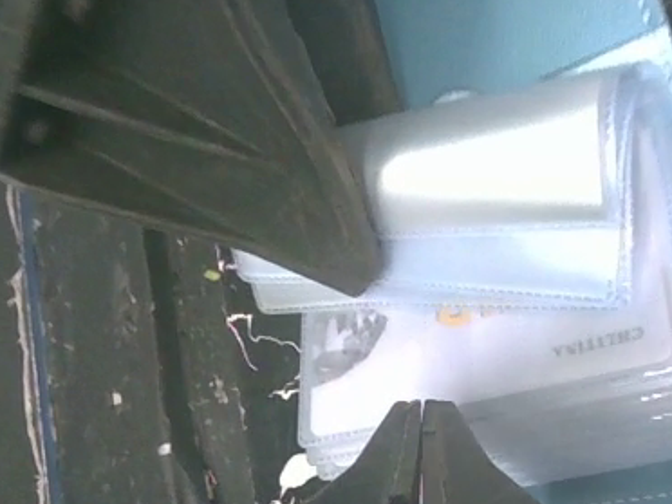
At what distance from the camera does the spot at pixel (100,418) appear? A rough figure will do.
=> The spot at pixel (100,418) sits about 28 cm away.
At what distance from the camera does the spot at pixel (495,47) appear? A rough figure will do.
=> The spot at pixel (495,47) sits about 18 cm away.
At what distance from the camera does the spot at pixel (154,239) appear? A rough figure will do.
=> The spot at pixel (154,239) sits about 28 cm away.
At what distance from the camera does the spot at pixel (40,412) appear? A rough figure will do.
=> The spot at pixel (40,412) sits about 30 cm away.
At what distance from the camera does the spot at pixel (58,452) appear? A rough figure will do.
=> The spot at pixel (58,452) sits about 30 cm away.
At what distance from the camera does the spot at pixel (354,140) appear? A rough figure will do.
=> The spot at pixel (354,140) sits about 17 cm away.
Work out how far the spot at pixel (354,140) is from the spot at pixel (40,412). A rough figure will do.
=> Just about 19 cm.
